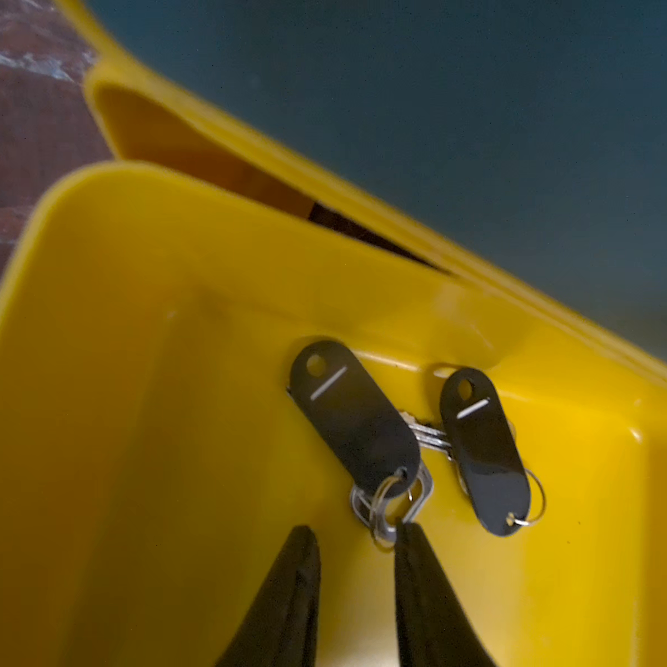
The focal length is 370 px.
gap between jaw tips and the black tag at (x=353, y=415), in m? 0.031 m.
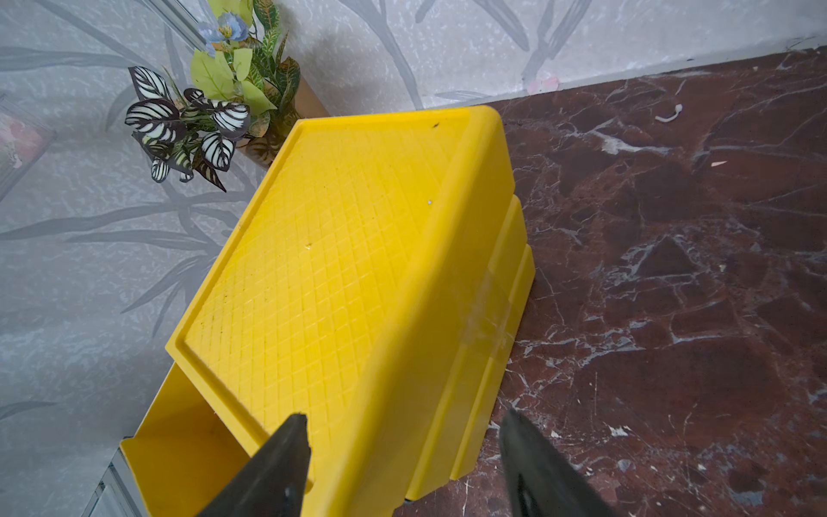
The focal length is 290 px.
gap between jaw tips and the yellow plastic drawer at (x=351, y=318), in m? 0.065 m.
